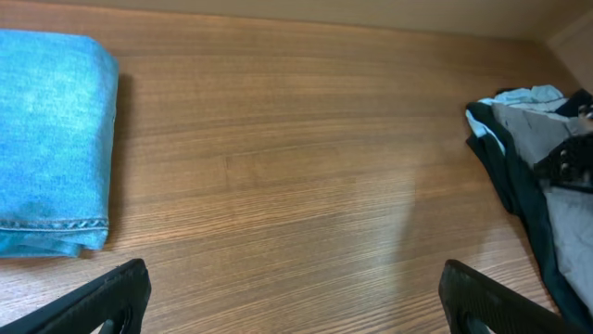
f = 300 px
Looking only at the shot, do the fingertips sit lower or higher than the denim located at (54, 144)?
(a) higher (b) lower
b
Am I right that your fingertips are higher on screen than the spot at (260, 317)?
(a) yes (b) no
a
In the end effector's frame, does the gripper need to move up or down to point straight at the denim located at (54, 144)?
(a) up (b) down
b
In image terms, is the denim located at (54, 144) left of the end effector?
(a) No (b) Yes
b
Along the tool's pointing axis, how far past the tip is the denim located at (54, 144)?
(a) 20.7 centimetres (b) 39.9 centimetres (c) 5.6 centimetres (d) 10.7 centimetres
a
